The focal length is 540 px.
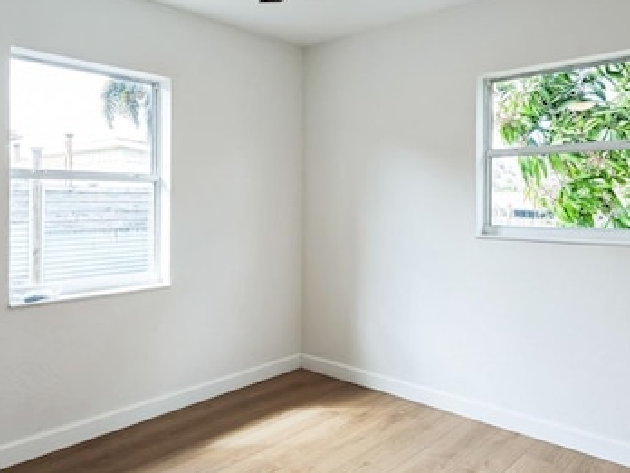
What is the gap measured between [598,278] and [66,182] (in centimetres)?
283

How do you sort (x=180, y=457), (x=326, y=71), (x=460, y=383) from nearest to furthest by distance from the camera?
1. (x=180, y=457)
2. (x=460, y=383)
3. (x=326, y=71)

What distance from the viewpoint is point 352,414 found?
3342mm

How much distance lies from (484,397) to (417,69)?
204 centimetres

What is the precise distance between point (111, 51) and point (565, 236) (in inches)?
106

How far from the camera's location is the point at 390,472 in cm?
265

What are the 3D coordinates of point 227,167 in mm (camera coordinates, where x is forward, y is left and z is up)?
(3611, 594, 465)

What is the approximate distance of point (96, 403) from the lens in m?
2.98

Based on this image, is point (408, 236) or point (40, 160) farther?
point (408, 236)

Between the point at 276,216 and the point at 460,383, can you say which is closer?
the point at 460,383

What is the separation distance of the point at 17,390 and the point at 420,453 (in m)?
2.05

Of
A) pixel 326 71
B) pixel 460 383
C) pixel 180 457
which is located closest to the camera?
pixel 180 457

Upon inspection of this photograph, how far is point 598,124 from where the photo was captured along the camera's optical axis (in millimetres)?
2883

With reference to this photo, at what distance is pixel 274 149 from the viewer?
3.92 metres

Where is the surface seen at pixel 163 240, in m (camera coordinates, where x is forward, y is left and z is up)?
(3.32, 0.94, -0.02)

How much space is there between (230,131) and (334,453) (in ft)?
6.85

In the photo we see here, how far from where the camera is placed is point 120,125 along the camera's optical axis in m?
3.13

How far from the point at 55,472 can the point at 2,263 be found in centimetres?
103

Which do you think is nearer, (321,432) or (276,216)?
(321,432)

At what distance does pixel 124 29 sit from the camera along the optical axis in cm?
299

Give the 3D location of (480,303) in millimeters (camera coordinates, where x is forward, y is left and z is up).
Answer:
(3248, -965, -388)

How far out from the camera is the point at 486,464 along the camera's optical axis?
2.75 m

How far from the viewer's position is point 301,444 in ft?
9.57
